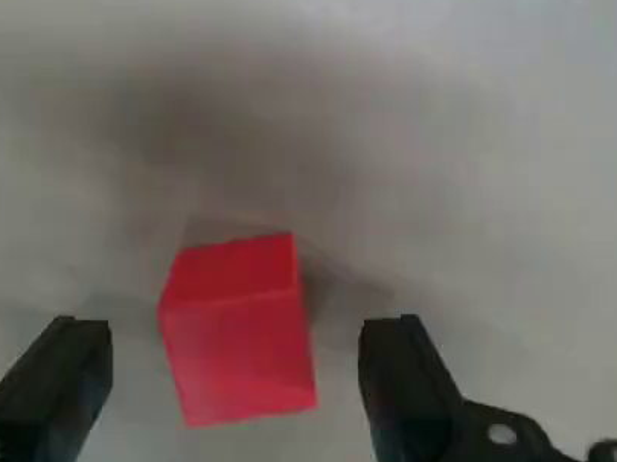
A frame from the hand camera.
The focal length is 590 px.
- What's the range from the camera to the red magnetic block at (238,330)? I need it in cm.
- 14.0 cm
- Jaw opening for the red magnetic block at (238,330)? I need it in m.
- 0.035 m
